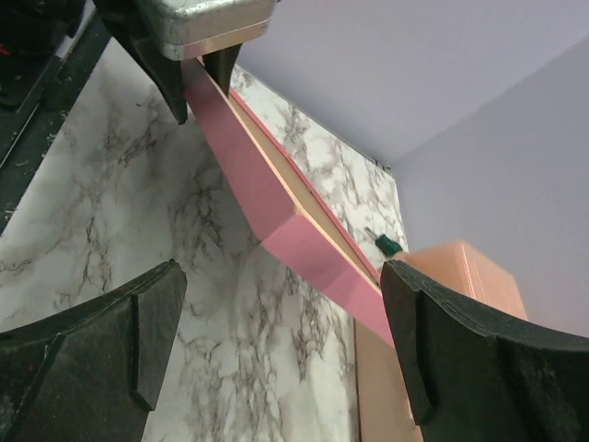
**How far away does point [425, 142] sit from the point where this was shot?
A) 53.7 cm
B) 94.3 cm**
B

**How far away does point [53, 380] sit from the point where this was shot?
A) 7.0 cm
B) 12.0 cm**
A

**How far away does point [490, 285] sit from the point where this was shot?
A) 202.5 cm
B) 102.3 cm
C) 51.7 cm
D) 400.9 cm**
C

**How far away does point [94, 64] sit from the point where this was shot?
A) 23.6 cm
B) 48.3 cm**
B

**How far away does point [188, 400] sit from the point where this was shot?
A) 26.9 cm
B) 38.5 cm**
B

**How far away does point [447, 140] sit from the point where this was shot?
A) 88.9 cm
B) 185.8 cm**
A

